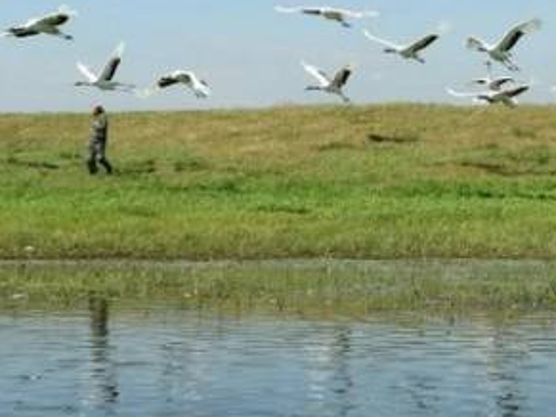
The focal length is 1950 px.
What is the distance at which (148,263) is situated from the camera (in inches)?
1582

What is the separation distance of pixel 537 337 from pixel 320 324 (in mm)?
3740

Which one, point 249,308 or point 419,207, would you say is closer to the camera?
point 249,308

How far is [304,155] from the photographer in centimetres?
5894

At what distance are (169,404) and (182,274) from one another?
16.5 m

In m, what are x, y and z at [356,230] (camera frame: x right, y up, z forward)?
(1.70, -0.47, 42.46)

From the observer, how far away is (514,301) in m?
30.8

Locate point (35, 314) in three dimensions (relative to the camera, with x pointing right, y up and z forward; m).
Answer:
(-3.72, -1.64, 30.54)

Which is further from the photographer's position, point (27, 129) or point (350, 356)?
point (27, 129)

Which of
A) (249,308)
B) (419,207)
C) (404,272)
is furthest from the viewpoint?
(419,207)

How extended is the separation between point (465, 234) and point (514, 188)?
9.46 m

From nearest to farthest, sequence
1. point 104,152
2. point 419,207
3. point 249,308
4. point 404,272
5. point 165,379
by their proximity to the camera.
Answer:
point 165,379 → point 249,308 → point 404,272 → point 419,207 → point 104,152

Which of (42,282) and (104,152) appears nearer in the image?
(42,282)

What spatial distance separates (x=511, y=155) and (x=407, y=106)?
11.4 m

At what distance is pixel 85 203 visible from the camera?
4836cm

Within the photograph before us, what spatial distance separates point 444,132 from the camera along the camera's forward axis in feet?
206

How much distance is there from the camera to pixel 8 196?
167 feet

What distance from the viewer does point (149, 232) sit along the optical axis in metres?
42.7

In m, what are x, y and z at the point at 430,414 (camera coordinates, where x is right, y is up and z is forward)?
(1.54, -2.08, 19.73)

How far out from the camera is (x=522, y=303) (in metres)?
30.6

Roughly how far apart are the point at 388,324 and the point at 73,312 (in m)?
5.40

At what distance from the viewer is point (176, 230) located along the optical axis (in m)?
42.8

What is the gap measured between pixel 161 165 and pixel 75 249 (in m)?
16.2
